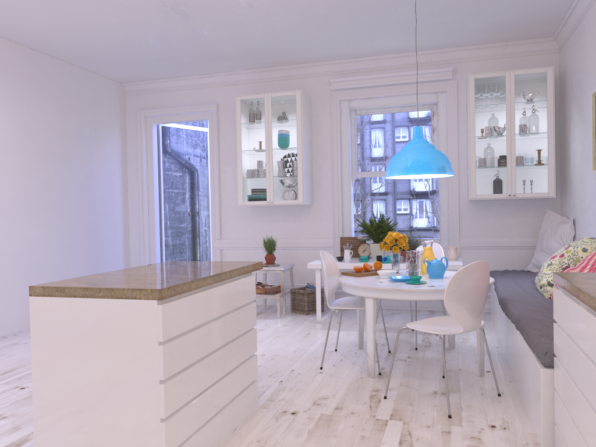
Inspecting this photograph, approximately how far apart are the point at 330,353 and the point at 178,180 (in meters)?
4.13

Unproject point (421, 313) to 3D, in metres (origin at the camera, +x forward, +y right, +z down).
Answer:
(5.70, 1.37, 0.99)

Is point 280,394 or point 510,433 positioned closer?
point 510,433

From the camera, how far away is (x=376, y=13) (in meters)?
4.67

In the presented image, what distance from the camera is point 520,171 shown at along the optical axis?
17.2 feet

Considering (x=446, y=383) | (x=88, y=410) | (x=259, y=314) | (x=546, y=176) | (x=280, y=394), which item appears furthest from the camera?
(x=259, y=314)

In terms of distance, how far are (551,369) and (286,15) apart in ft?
12.0

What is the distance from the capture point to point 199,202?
7.66 metres

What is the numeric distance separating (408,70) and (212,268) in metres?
4.09

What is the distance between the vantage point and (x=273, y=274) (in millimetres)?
6457

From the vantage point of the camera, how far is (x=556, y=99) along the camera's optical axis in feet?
18.0

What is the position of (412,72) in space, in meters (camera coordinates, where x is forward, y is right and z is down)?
(5.79, 1.28, -1.69)

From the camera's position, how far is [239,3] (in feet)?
14.4

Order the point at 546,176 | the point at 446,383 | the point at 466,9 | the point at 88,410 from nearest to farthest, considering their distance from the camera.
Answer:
1. the point at 88,410
2. the point at 446,383
3. the point at 466,9
4. the point at 546,176

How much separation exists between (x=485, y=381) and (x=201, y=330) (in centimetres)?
204

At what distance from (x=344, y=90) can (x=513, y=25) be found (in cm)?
192

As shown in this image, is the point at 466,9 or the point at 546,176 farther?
the point at 546,176

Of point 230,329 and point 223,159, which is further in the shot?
point 223,159

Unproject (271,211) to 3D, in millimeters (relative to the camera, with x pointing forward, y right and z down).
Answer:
(6443, -331, -149)

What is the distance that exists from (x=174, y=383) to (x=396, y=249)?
233cm

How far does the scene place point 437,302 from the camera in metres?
5.89

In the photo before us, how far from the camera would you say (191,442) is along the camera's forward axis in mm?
2280

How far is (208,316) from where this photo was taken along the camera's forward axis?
2.46 m
